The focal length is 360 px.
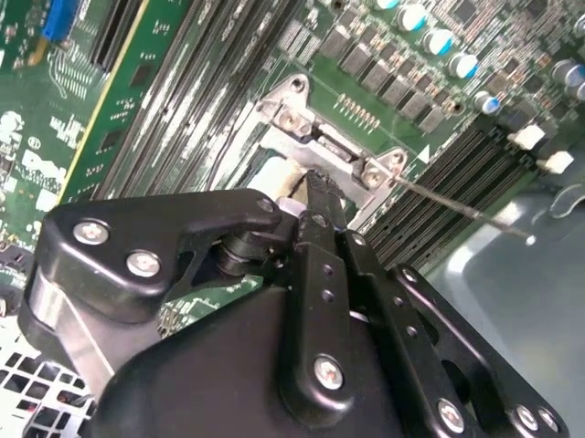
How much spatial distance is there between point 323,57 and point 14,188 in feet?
0.52

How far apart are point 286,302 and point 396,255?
124 millimetres

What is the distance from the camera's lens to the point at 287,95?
149 mm

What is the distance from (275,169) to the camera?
160 mm

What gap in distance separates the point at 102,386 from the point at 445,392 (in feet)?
0.21

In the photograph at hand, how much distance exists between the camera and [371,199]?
0.552 ft

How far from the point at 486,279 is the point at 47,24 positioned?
0.21 metres

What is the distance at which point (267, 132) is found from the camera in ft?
0.50

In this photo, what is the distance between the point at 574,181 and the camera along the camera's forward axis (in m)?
0.16

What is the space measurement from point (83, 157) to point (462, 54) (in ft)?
0.49

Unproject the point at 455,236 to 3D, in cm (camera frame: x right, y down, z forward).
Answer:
(8.6, 1.0, 18.8)

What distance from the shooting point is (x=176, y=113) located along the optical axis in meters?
0.15

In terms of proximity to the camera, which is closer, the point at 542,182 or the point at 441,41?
the point at 441,41

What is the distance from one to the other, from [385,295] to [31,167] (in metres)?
0.17

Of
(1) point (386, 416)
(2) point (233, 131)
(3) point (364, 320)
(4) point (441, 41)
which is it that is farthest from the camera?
(2) point (233, 131)

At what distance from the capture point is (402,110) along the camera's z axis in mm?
148

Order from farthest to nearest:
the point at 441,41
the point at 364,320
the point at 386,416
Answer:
1. the point at 441,41
2. the point at 364,320
3. the point at 386,416

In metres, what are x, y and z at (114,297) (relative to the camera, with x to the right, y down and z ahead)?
(-0.031, 0.014, 0.064)

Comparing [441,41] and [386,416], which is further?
[441,41]

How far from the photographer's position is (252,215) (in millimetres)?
104

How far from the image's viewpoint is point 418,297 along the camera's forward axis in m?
0.11

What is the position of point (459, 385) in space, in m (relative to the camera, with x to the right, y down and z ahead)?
(0.045, 0.045, 0.095)

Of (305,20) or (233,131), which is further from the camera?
(233,131)
